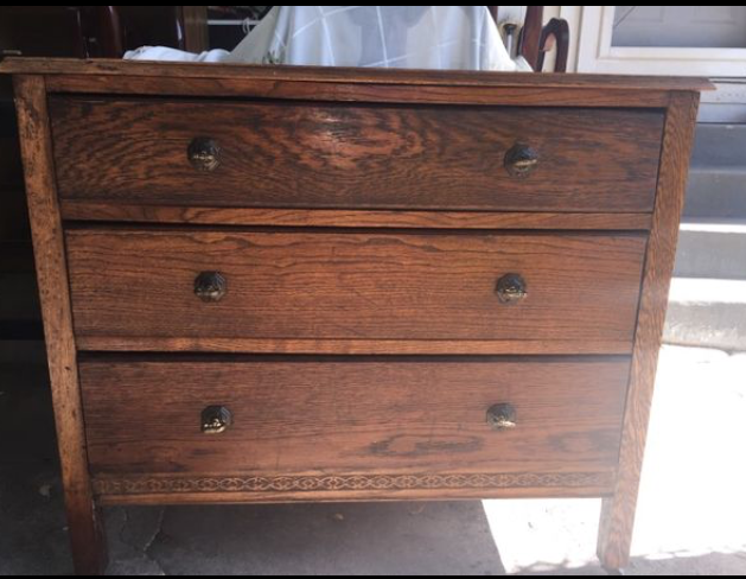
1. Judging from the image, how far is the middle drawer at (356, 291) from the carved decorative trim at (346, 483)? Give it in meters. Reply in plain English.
approx 0.34 m
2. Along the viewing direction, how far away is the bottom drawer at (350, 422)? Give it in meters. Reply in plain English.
1.59 m, roughly.
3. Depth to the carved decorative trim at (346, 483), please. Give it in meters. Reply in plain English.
The camera is 1.62 m from the carved decorative trim at (346, 483).
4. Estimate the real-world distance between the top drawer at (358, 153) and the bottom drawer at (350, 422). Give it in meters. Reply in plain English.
That's roughly 0.45 m.
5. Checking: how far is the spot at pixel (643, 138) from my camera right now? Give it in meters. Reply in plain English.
The spot at pixel (643, 138) sits about 1.49 m away.
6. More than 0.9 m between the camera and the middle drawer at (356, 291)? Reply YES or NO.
YES
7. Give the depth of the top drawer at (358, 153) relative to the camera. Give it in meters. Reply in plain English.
Estimated at 1.47 m.
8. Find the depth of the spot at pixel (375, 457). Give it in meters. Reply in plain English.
About 1.61 m.
